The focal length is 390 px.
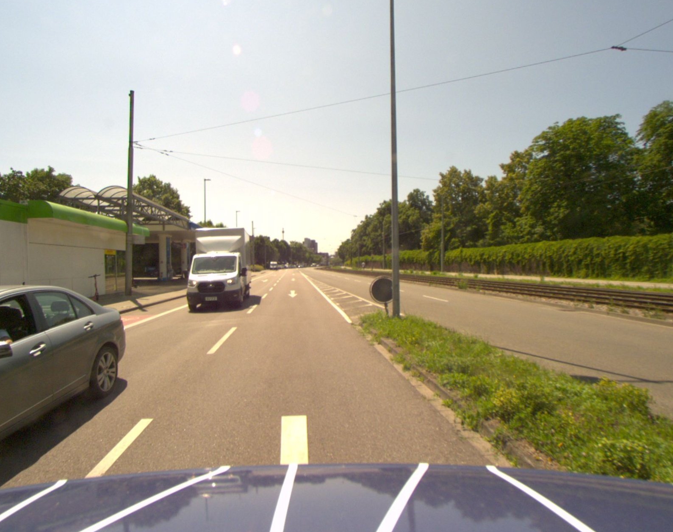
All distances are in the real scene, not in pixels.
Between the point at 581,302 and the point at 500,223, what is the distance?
3281 centimetres

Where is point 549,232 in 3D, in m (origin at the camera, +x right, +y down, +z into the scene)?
(20.82, -3.26, 41.11)

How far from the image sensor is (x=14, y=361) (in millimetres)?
3104

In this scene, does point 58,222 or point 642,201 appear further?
point 642,201

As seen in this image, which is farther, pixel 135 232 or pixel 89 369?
pixel 135 232

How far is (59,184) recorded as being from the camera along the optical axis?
1985 inches

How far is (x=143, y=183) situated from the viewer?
5933 centimetres

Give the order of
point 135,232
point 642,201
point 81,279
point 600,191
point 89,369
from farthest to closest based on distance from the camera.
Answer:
point 600,191, point 642,201, point 135,232, point 81,279, point 89,369

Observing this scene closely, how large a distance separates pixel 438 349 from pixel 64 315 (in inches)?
214

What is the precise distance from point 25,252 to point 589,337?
17.1 m

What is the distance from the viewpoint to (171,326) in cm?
1064

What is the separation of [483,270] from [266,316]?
37.0m

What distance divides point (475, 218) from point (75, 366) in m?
56.7

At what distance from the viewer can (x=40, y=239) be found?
542 inches

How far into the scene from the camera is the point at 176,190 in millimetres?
61837

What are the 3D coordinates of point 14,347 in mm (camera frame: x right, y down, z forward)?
(-3217, 813, 3483)

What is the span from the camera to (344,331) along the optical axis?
930 cm

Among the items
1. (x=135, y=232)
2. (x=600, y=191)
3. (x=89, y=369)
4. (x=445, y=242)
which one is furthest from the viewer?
(x=445, y=242)

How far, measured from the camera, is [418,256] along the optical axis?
64.8 m

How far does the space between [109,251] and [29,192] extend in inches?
1570

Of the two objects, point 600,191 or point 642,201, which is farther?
point 600,191

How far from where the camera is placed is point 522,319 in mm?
11656

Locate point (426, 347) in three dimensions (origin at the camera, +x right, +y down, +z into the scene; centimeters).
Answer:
(146, 136, 663)
